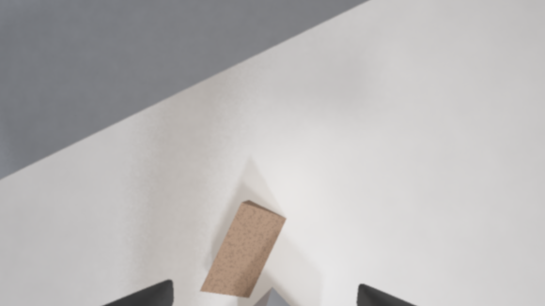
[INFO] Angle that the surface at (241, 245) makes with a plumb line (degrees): 46°
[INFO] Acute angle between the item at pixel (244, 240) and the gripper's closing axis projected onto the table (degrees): 66°
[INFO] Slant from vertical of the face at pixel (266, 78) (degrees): 90°
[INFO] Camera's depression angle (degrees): 83°
